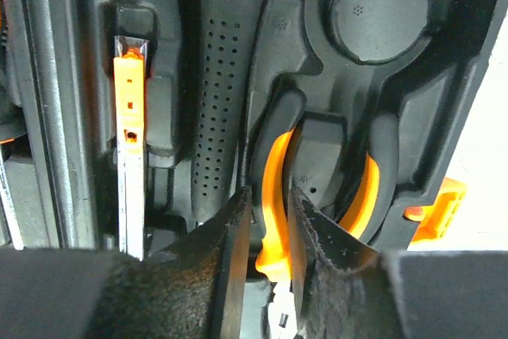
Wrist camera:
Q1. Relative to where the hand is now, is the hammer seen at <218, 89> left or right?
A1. left

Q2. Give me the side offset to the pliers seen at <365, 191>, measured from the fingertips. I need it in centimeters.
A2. 4 cm right

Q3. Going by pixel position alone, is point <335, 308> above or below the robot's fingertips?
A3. below

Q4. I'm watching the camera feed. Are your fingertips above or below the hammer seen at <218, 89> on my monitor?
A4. below

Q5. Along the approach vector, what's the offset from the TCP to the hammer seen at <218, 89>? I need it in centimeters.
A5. 2 cm

